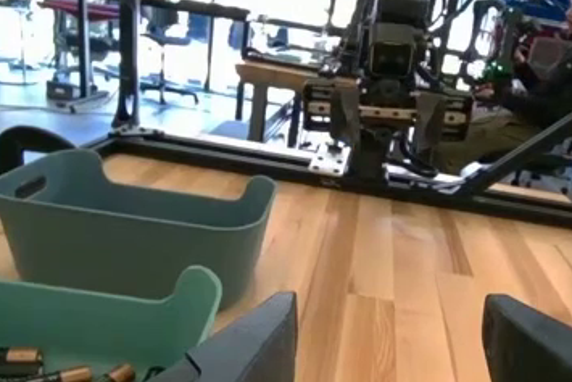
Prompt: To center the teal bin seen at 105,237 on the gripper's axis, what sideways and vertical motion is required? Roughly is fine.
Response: left by 18 centimetres / down by 8 centimetres

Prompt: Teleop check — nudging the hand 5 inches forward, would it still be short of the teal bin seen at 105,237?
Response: yes

